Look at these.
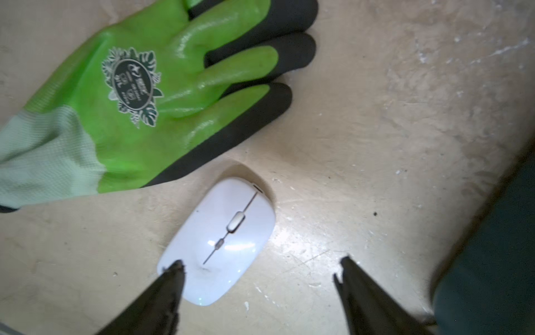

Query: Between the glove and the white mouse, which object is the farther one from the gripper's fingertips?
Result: glove
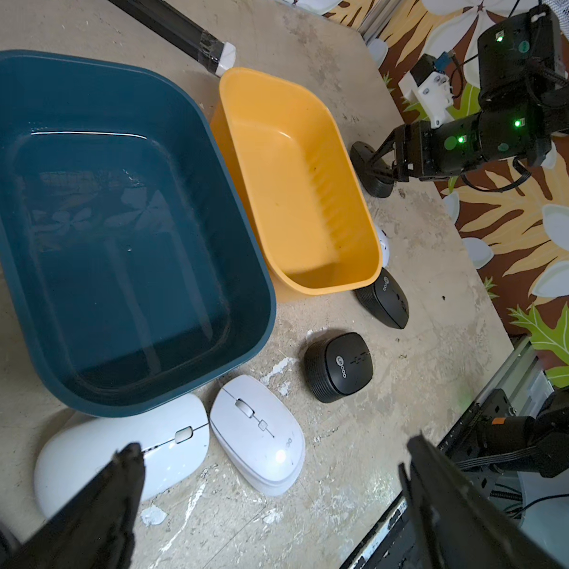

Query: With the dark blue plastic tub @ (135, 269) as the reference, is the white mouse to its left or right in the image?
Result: right
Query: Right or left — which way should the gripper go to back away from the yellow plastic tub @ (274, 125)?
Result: right
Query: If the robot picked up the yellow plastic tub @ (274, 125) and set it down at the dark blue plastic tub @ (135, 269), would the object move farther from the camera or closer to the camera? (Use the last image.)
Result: closer
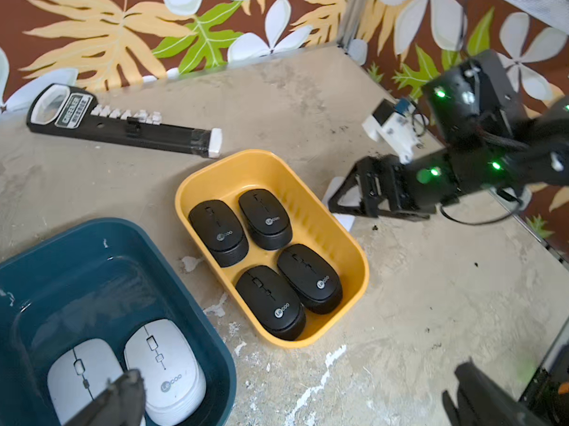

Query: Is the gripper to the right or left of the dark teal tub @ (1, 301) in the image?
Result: right
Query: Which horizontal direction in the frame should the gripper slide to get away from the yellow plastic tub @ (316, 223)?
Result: left
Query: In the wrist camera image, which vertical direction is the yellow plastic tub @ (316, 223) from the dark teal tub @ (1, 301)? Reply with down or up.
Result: up
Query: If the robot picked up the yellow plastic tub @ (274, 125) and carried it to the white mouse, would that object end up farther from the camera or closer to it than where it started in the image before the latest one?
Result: closer
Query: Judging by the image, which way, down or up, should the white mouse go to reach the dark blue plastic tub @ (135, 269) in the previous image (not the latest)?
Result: up
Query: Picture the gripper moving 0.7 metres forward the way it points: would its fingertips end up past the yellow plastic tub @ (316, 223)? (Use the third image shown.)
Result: Yes
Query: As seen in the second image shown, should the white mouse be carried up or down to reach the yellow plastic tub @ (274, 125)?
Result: up
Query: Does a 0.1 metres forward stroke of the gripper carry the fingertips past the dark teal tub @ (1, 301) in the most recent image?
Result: No
